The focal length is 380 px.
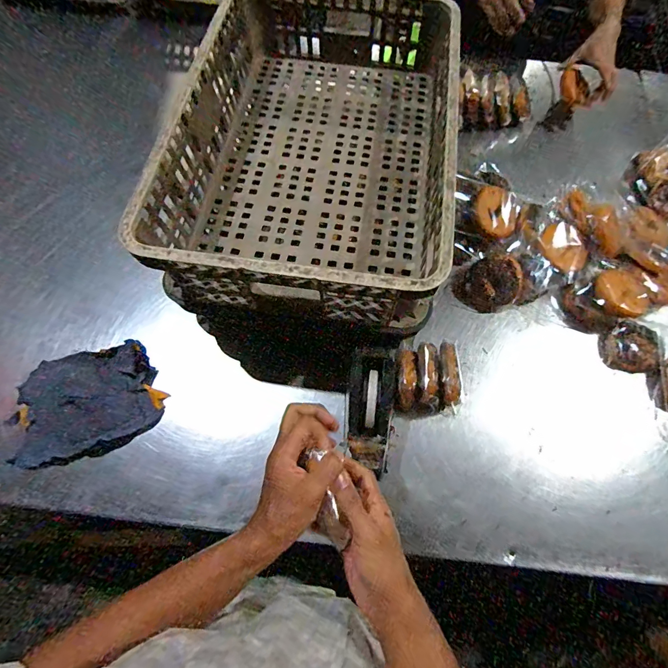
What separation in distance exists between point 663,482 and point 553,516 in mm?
198

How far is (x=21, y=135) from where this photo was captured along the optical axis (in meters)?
0.732

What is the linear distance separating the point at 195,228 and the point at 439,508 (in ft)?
1.976

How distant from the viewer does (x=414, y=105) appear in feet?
2.385

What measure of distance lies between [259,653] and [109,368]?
52.2 centimetres

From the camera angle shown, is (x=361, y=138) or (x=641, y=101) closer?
(x=361, y=138)

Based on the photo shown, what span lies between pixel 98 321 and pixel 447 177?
25.97 inches

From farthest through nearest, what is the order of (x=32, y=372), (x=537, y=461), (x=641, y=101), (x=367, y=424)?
(x=641, y=101)
(x=32, y=372)
(x=537, y=461)
(x=367, y=424)

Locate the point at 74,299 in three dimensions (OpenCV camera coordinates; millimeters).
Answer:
(-477, -67, 726)

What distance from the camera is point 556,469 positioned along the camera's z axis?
24.09 inches

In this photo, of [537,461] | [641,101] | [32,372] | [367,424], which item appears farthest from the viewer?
[641,101]

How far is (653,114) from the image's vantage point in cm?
89.5

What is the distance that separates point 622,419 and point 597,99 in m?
0.719

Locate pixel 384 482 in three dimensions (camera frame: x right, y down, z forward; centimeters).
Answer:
(8.1, 23.3, 60.0)

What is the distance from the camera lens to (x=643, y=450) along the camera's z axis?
0.613 metres

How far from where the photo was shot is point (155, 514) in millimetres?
611

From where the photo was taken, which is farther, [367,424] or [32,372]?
[32,372]

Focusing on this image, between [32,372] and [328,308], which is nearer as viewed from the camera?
[328,308]

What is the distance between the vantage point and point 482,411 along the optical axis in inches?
25.82

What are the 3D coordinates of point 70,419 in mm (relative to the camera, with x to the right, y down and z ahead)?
(-428, 137, 649)

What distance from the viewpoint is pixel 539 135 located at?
2.911 ft

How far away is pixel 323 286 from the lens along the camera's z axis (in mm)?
472

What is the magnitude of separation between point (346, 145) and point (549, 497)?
705 mm
